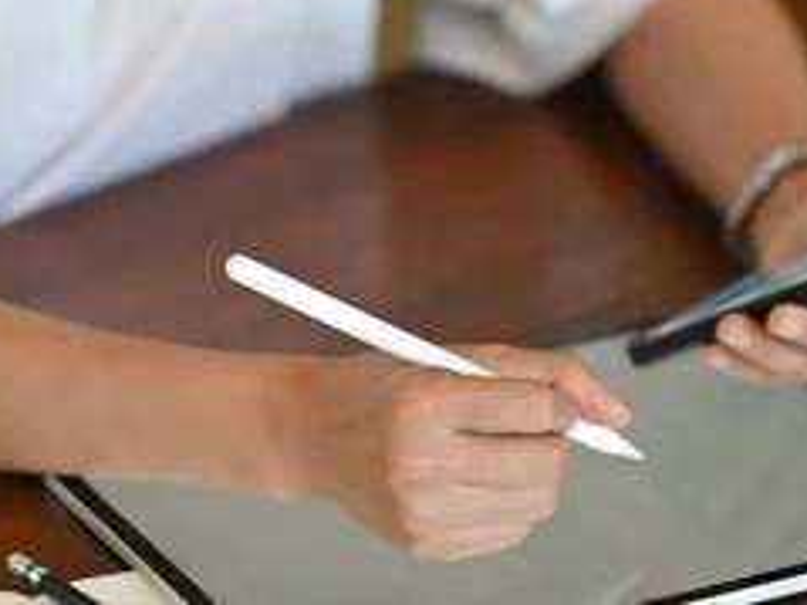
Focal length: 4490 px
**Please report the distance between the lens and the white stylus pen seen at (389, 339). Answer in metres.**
1.477 metres, roughly.

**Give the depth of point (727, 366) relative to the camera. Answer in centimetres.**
Somewhere near 162.0 centimetres.

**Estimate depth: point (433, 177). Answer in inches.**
Its depth is about 72.0 inches.

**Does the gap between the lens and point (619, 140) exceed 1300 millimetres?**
yes

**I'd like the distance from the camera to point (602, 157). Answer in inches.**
73.0 inches.

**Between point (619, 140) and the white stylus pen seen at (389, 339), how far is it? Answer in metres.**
I get 0.404 metres.

